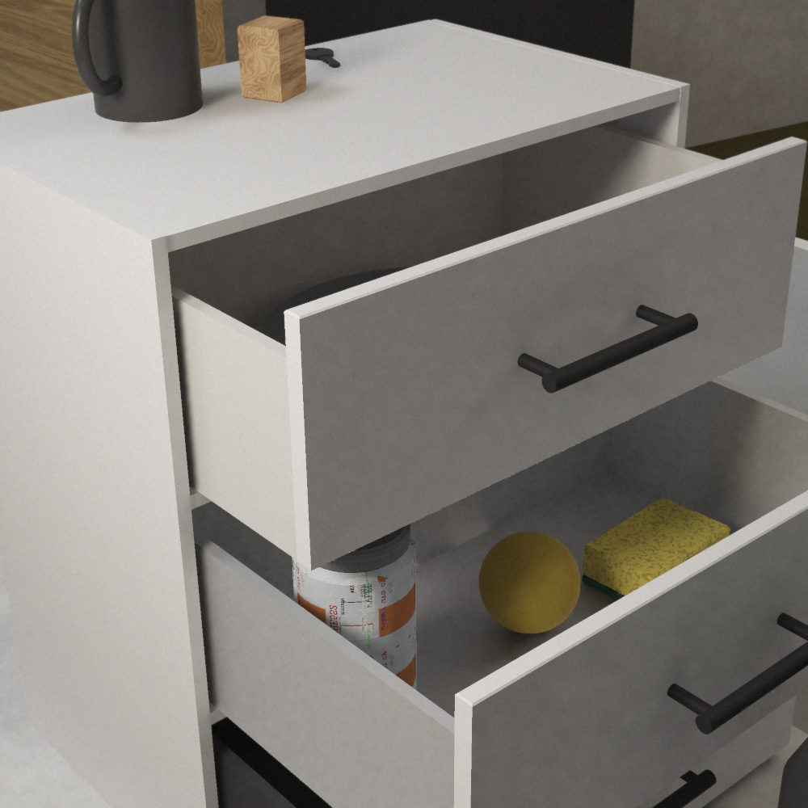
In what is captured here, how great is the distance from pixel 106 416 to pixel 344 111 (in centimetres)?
25.6

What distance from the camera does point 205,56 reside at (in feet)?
7.084

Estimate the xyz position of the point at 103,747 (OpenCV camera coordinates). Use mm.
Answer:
(-213, 244, 1036)

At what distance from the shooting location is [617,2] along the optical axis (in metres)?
3.502

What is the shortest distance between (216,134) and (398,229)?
0.686ft

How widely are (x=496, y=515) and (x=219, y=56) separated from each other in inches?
51.18

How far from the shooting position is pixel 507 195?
3.720 ft

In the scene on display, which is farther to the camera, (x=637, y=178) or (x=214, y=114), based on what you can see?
(x=637, y=178)

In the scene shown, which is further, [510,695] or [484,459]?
[484,459]

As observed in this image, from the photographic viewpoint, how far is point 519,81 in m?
1.006

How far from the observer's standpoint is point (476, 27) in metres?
3.198

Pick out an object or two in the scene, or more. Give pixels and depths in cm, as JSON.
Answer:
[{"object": "sponge", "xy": [647, 547], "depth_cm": 99.7}, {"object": "ball", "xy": [529, 582], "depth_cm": 92.5}]

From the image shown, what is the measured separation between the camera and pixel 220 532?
89.8cm

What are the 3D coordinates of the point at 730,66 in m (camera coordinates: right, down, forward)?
(1.143, -1.180, 5.102)

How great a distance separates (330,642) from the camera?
0.769m

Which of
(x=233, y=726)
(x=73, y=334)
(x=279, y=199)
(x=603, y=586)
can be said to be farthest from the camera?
(x=233, y=726)

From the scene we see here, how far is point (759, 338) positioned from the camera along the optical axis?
964mm

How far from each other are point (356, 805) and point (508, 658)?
17.6 cm
